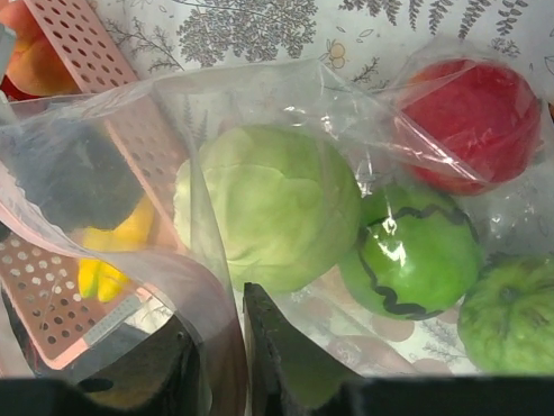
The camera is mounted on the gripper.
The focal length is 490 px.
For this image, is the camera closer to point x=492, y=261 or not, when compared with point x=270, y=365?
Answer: No.
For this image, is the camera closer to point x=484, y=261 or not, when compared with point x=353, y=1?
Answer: Yes.
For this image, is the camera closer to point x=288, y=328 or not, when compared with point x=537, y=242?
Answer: Yes.
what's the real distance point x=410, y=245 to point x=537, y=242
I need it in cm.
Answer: Looks like 8.7 centimeters.
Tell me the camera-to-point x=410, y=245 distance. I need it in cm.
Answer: Estimated at 26.4 centimeters.
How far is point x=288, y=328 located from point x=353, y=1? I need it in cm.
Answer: Estimated: 28.6 centimeters.
